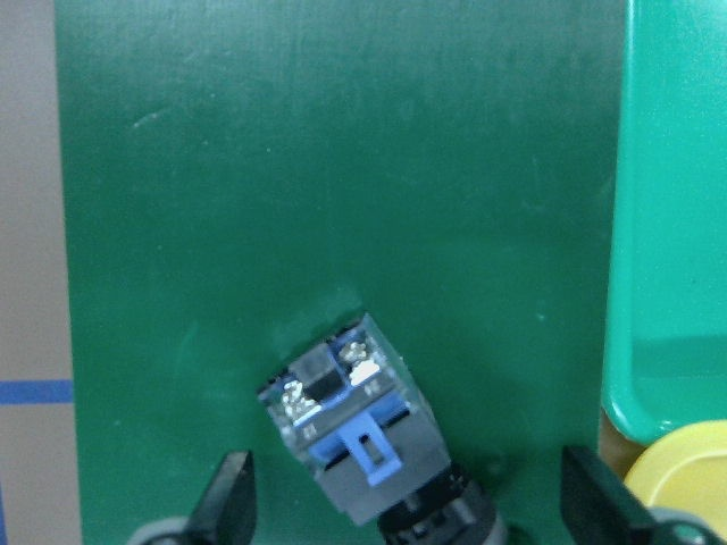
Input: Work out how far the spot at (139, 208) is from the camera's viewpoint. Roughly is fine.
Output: 0.14 meters
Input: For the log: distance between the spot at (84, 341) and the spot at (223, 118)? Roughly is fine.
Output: 0.07 meters
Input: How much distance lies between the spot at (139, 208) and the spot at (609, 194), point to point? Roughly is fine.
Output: 0.13 meters
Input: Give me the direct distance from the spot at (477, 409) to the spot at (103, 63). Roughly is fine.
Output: 0.14 meters
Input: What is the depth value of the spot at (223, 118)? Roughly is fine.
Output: 0.14 meters
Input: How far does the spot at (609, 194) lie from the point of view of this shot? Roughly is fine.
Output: 0.15 meters
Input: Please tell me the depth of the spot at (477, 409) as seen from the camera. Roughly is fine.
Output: 0.15 meters
